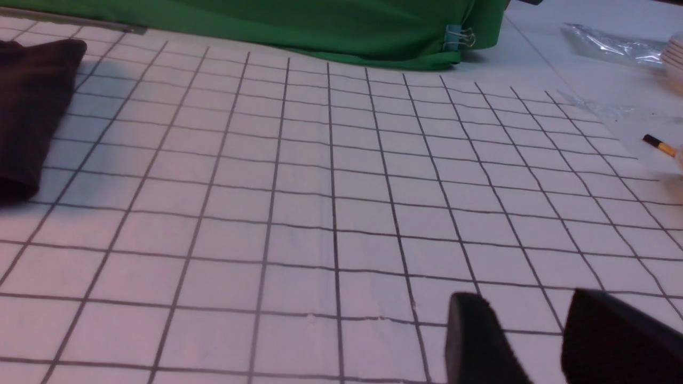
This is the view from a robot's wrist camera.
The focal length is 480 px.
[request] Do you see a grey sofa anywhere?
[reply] No
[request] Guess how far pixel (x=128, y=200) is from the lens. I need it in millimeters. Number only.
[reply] 341
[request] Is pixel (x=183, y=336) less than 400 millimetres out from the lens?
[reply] Yes
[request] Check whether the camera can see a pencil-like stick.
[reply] Yes
